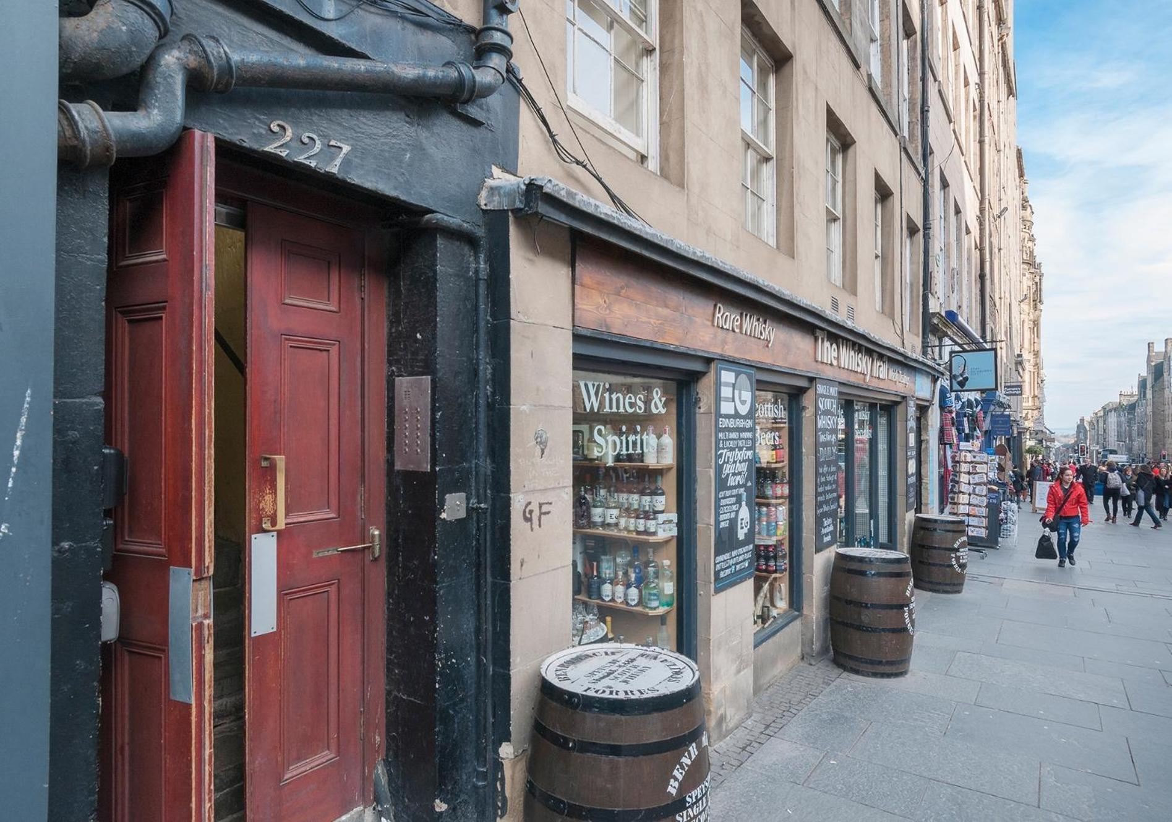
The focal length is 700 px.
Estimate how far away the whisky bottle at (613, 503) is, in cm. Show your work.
Edge pixels: (615, 482), (609, 530)
Real span: about 34.8 cm
Span in the image = sqrt((615 - 609)^2 + (530 - 482)^2) = 48 px
Distance from the camera = focal length * real span / span in the image = 700 * 34.8 / 48 = 507.5 cm
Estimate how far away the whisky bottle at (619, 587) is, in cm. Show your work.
Edge pixels: (620, 570), (618, 603)
Real span: about 23.6 cm
Span in the image = sqrt((620 - 618)^2 + (603 - 570)^2) = 33 px
Distance from the camera = focal length * real span / span in the image = 700 * 23.6 / 33 = 500.6 cm
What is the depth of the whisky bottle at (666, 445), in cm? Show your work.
Edge pixels: (666, 425), (664, 464)
Real span: about 29.0 cm
Span in the image = sqrt((666 - 664)^2 + (464 - 425)^2) = 39 px
Distance from the camera = focal length * real span / span in the image = 700 * 29.0 / 39 = 520.5 cm
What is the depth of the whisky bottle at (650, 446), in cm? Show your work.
Edge pixels: (650, 425), (650, 464)
Real span: about 28.5 cm
Span in the image = 464 - 425 = 39 px
Distance from the camera = focal length * real span / span in the image = 700 * 28.5 / 39 = 511.5 cm
